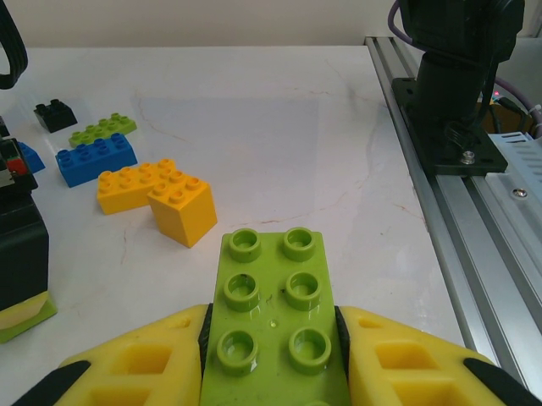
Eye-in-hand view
Q: how far are the fingertips from the long lime green lego brick at pixel (273, 351)? Answer: 1.8 centimeters
What is the lateral distance, with direction, from the gripper tips to the small green brick at pixel (119, 123)? Answer: left: 17.3 centimeters
depth of the small green brick at pixel (119, 123) Answer: 36.9 centimeters
